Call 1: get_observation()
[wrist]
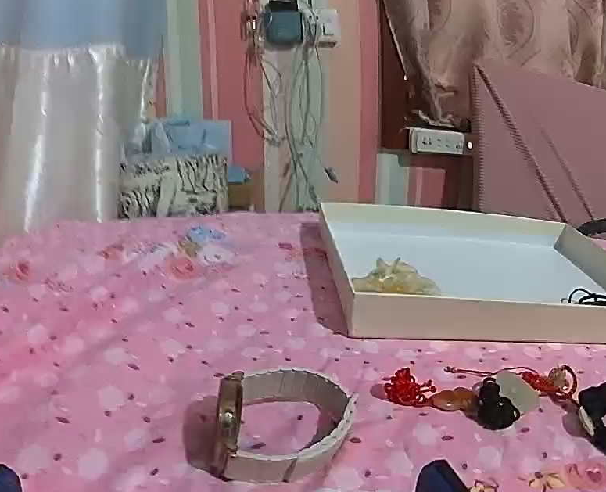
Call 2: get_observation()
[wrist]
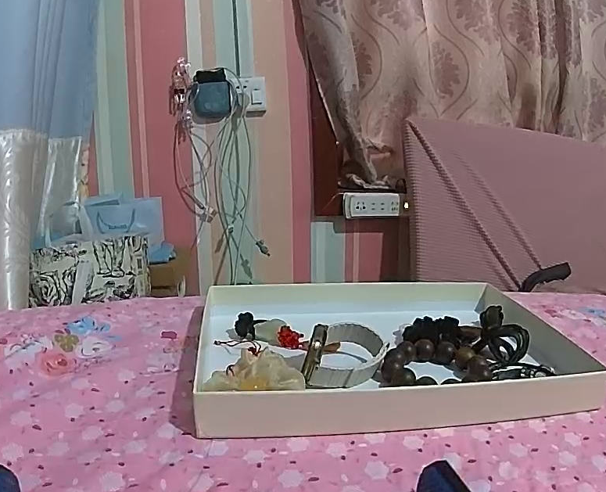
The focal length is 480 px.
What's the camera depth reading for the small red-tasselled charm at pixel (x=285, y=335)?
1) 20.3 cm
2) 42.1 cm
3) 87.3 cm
2
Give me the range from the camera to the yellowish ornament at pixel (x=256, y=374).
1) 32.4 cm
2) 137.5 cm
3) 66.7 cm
1
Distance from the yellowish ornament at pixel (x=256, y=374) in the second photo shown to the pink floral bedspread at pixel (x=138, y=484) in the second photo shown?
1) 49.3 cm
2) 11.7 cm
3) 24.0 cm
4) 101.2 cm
2
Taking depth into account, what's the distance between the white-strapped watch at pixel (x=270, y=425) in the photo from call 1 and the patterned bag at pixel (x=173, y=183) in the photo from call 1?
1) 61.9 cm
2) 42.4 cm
1
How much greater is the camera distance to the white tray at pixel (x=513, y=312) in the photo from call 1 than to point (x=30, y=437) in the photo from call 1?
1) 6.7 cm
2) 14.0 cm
2
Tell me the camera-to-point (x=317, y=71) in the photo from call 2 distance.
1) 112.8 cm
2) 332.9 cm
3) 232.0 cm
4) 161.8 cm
1
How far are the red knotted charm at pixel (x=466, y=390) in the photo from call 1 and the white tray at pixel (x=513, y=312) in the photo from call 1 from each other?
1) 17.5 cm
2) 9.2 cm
2
